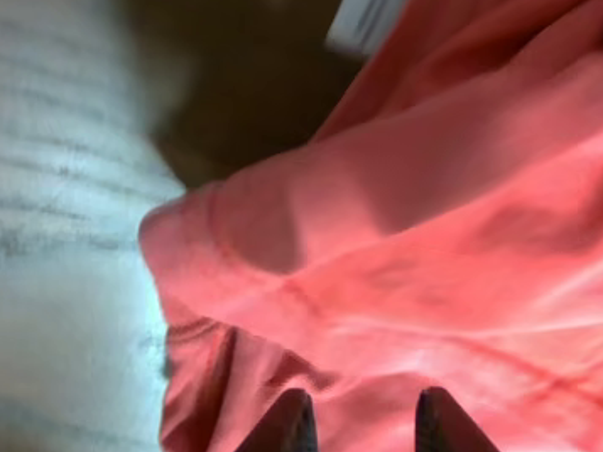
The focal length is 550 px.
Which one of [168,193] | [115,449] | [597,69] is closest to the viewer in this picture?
[597,69]

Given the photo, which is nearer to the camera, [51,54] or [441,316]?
[51,54]

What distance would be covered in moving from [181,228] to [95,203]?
0.028 m

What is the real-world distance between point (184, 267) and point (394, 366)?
72mm

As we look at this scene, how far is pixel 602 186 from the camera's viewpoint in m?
0.128

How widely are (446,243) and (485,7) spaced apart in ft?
0.185

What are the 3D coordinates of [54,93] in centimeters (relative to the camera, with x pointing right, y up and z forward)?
(-5.2, 2.8, 12.2)

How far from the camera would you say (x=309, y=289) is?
12.8 centimetres

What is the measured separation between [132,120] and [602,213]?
0.115 metres

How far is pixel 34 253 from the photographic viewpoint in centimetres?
13.7

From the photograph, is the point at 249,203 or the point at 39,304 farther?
the point at 39,304

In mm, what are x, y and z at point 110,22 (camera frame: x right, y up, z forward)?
(-39, 42, 117)

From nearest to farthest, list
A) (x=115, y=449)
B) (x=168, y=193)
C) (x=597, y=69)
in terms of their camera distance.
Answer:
1. (x=597, y=69)
2. (x=168, y=193)
3. (x=115, y=449)

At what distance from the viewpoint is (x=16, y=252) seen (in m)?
0.136

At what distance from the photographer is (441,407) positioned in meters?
0.080

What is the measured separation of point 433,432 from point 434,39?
89 mm

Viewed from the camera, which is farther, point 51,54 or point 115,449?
point 115,449

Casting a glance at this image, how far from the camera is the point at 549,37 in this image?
0.118 metres

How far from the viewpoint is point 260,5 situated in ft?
0.393

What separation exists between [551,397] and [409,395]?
5.5cm

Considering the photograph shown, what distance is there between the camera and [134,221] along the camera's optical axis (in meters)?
0.137

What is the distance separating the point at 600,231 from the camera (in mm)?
133

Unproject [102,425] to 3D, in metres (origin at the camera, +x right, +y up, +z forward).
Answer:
(-0.056, -0.057, 0.163)
